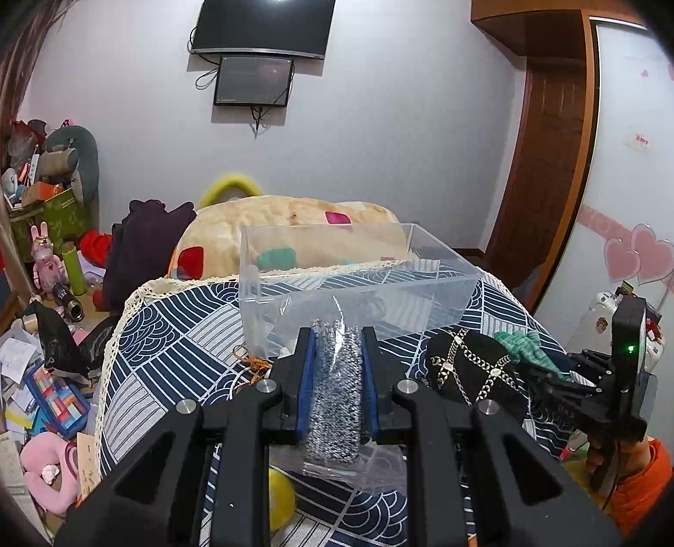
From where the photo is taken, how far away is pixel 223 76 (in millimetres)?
983

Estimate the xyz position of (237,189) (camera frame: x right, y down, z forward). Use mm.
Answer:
(-563, -476, 1384)

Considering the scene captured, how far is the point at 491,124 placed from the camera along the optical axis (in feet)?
5.380

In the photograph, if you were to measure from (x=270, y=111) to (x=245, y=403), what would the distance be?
1514 millimetres

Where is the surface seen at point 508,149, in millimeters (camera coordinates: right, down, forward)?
(1501, -1077, 1791)

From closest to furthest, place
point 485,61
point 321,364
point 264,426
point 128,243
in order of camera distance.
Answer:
point 264,426 → point 321,364 → point 128,243 → point 485,61

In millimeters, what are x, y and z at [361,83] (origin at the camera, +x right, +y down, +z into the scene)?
(143, -1112, 1269)

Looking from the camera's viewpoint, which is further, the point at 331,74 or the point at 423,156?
the point at 423,156

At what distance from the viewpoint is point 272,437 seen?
65 millimetres

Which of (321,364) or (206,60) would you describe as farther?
(206,60)

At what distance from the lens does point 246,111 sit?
118.3 centimetres

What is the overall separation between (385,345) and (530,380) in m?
0.161

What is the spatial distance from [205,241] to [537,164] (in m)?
2.268

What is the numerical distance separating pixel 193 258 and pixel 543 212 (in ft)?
7.211

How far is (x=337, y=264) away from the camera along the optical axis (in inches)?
15.44

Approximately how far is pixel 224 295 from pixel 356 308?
0.600 ft

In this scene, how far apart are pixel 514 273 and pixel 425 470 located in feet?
7.738

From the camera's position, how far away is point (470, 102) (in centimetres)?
149.9

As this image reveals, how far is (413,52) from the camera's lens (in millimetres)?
1212

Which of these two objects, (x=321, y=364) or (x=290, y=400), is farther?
(x=321, y=364)

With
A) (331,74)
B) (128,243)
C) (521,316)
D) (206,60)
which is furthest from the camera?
(331,74)

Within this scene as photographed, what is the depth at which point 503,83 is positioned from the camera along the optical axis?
1457 millimetres

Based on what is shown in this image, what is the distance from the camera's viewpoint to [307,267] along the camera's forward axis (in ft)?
1.241
